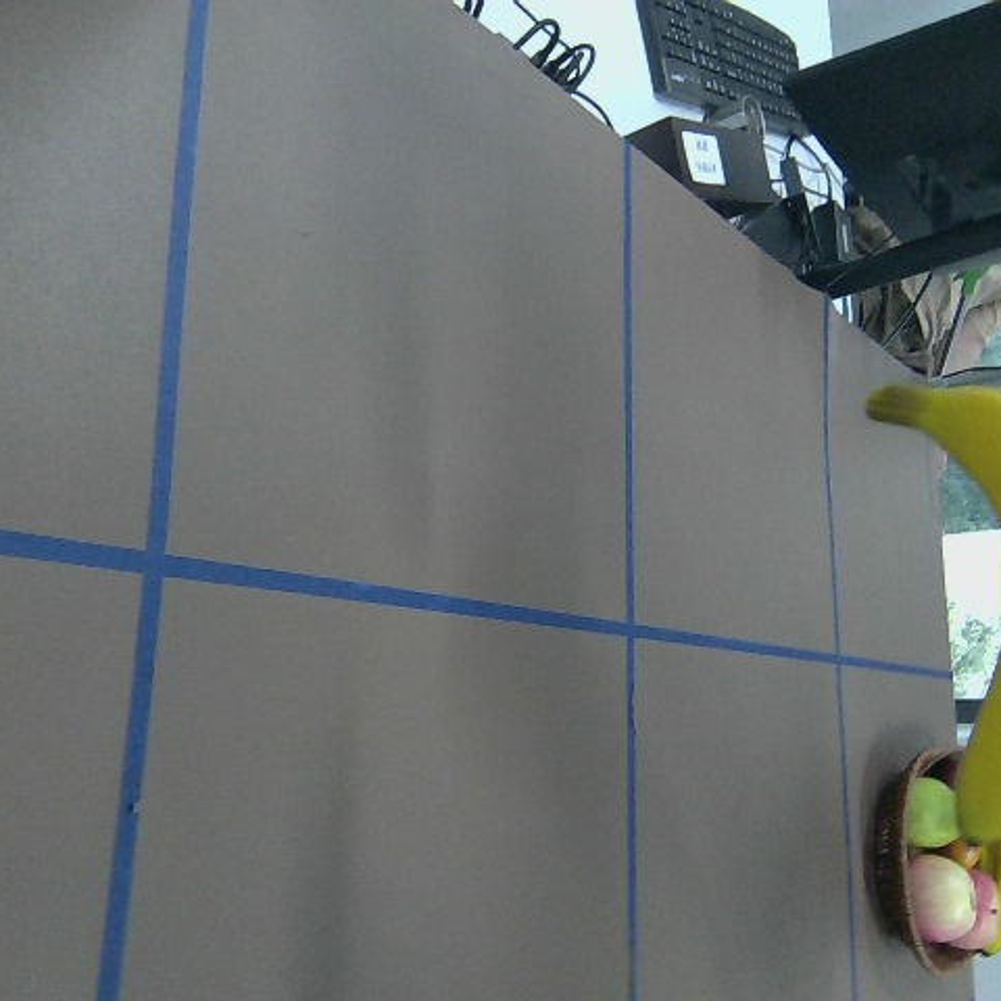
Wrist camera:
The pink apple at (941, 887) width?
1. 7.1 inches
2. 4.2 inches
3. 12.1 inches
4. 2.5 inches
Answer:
4
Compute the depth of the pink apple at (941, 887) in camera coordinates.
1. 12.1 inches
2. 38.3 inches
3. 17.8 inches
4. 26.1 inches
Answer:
2
